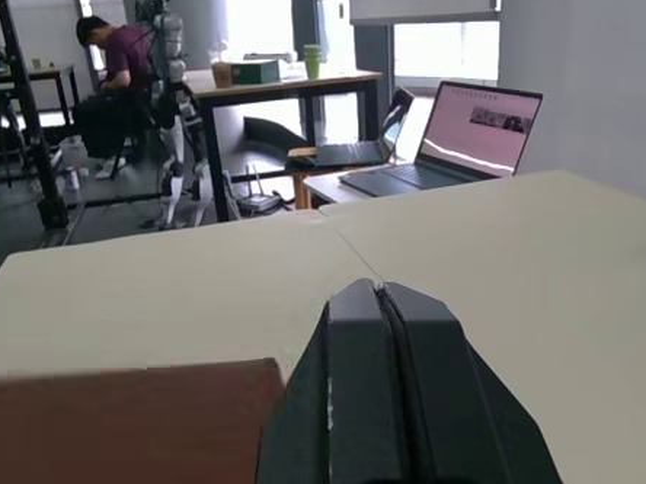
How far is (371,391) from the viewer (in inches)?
2.60

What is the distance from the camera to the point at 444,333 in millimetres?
75

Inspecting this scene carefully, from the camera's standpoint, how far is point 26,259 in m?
0.68

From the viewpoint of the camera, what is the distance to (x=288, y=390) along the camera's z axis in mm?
73

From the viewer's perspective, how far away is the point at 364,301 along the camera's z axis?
8.3cm

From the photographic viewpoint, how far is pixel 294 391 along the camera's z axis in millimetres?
73

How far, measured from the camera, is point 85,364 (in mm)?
453

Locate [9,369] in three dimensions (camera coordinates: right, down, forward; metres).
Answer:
(-0.255, 0.105, 0.457)

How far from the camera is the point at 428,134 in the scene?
1.49m

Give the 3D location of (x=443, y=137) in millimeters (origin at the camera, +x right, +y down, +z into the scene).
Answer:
(303, -262, 1435)

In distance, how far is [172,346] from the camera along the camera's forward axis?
1.537ft

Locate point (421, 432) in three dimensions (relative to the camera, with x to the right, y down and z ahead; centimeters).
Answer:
(1.1, 2.1, 6.2)
